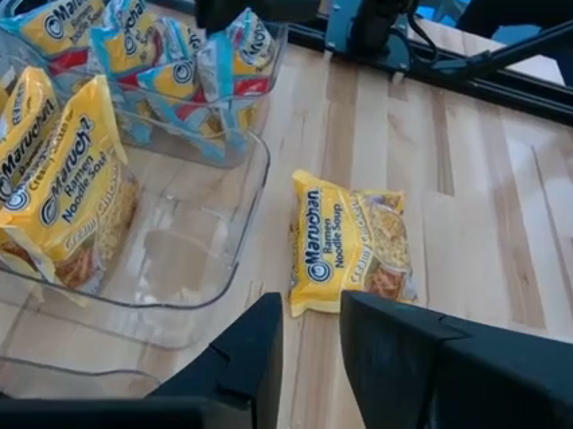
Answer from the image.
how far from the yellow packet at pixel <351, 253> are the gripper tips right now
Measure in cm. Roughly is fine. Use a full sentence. The yellow packet at pixel <351, 253> is located 31 centimetres from the end effector's fingertips.
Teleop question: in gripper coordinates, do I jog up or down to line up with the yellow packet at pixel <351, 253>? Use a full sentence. In the tool frame, pointing straight at the yellow packet at pixel <351, 253> requires the gripper to move down.
